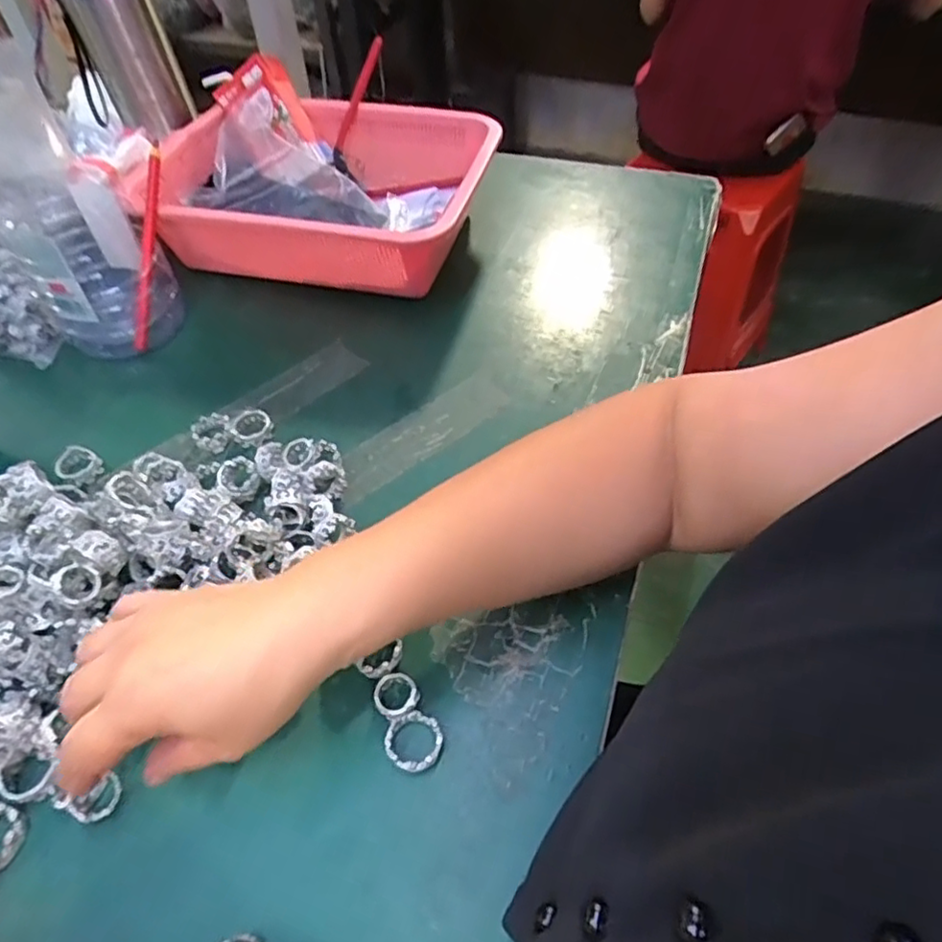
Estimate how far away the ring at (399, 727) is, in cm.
31.4
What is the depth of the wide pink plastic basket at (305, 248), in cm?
56.6
